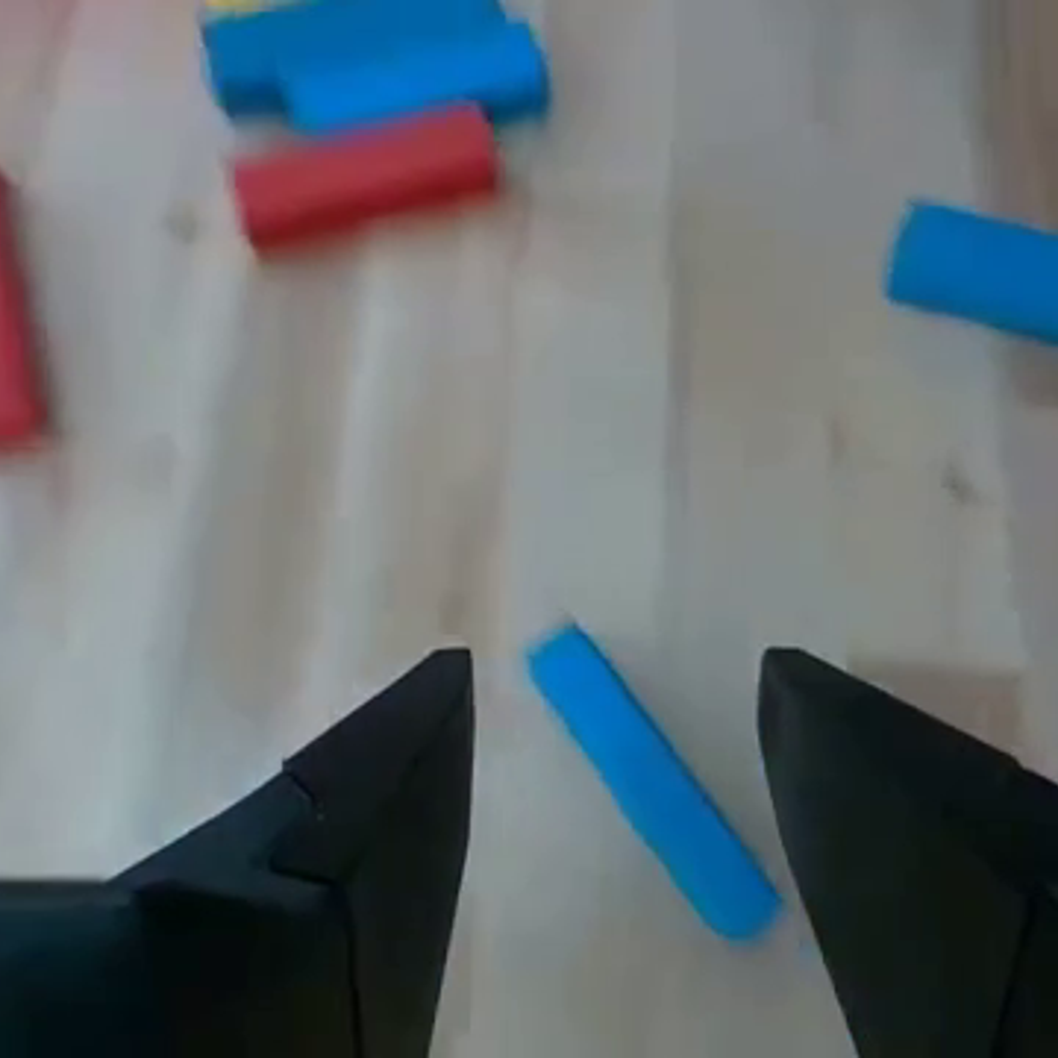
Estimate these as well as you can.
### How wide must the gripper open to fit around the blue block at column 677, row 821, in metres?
0.017 metres

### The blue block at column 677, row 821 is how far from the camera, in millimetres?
205 millimetres

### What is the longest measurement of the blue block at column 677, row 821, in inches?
3.0 inches

